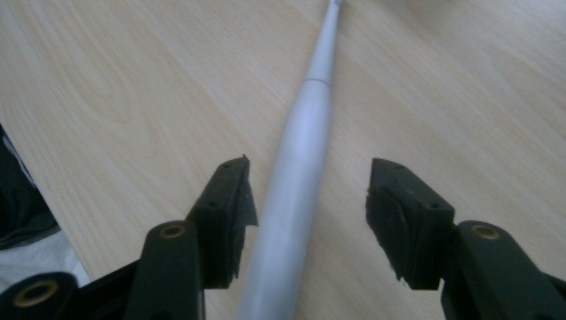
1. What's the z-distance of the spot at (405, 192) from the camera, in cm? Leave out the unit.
7.5
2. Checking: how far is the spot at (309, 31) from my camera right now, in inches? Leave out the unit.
7.2
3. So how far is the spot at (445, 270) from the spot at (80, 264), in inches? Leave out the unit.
6.8
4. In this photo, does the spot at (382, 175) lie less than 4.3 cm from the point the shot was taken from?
no
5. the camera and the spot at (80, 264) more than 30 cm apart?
no
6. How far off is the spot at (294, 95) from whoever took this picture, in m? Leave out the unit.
0.173
